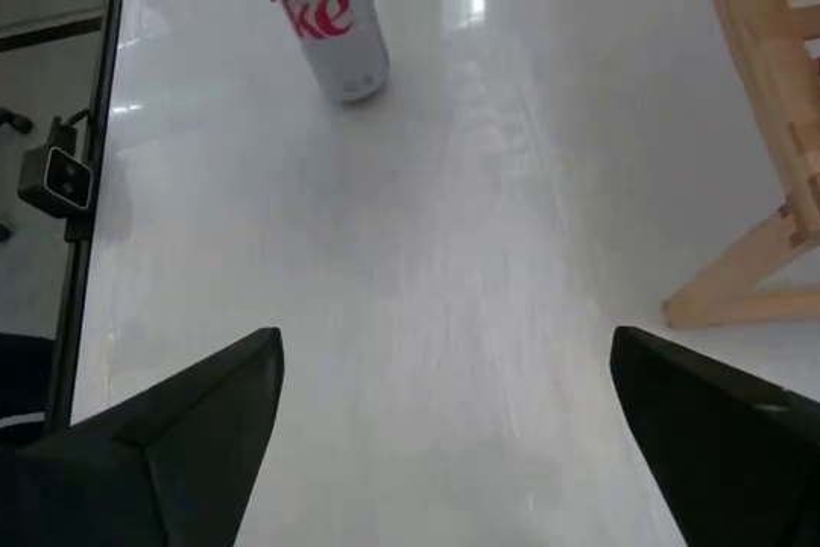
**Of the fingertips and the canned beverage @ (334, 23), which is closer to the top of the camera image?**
The canned beverage @ (334, 23) is closer to the top edge than the fingertips.

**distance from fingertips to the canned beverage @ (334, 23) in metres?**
0.316 metres in a straight line.

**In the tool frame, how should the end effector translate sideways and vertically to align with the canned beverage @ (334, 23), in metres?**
You'd move 0.059 metres left and 0.099 metres up.

